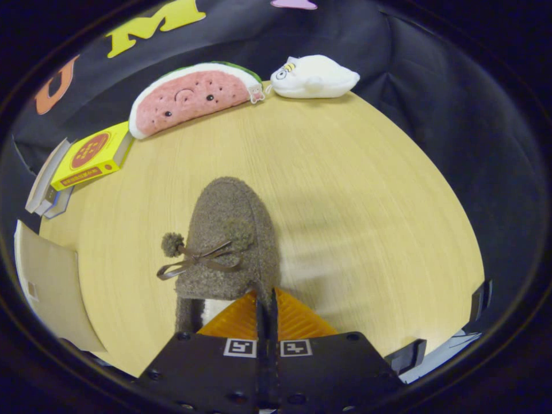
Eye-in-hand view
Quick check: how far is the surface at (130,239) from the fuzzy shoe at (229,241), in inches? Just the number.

6.8

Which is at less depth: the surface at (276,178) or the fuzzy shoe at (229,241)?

fuzzy shoe at (229,241)

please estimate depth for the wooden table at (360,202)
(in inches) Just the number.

8.5

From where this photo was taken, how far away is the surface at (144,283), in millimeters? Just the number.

162

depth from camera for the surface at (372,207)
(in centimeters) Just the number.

21.2

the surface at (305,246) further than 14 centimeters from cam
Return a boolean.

true

